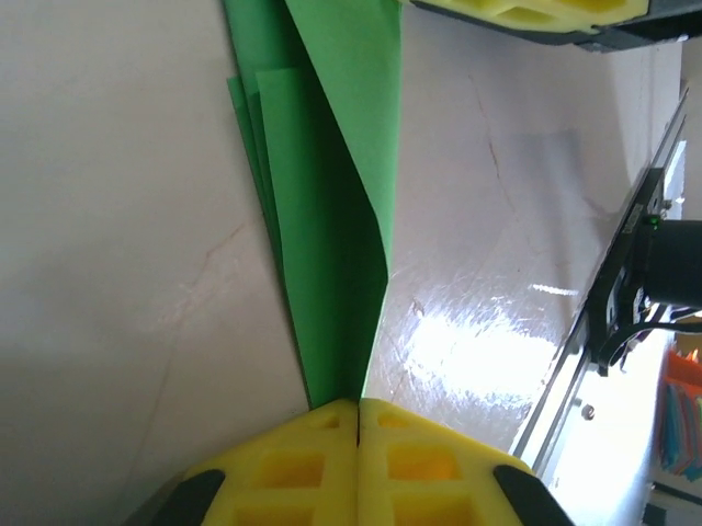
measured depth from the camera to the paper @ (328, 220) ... 0.08 m.
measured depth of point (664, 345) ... 0.59 m.
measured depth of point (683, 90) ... 0.48 m.
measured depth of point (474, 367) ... 0.15 m.
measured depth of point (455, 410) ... 0.14 m.
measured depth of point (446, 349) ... 0.13 m.
